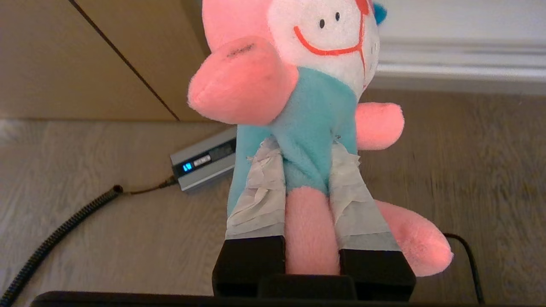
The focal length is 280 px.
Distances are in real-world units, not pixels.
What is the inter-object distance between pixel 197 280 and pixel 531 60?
990 mm

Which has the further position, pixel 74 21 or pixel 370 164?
pixel 370 164

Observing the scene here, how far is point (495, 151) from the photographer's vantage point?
0.703 metres

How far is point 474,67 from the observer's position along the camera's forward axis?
70.4 cm

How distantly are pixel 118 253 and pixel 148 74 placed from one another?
0.447 m

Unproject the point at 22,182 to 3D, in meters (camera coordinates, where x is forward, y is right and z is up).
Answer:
(0.769, -0.688, -0.076)

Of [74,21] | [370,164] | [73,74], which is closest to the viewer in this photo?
[74,21]

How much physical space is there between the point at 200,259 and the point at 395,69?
685mm

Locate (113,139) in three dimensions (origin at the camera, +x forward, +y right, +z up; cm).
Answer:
(78.7, -44.7, 4.5)

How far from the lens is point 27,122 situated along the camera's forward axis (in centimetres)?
82.4

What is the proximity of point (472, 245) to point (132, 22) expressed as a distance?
82.6cm

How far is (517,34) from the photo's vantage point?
0.711m

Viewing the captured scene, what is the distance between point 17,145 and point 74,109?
0.252 m

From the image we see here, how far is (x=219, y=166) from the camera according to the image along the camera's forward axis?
0.687m

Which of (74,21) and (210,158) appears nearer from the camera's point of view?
(74,21)

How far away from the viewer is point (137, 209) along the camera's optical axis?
718 mm

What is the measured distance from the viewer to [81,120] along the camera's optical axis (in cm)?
79.8

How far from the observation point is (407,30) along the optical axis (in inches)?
28.96

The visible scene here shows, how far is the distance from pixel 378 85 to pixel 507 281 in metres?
0.549

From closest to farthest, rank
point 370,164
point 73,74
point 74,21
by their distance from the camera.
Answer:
point 74,21
point 73,74
point 370,164

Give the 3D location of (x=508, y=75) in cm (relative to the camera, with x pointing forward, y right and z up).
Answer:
(69.4, 59.8, 20.2)

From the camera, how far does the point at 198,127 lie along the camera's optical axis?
2.561 ft

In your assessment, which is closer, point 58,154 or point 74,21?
point 74,21
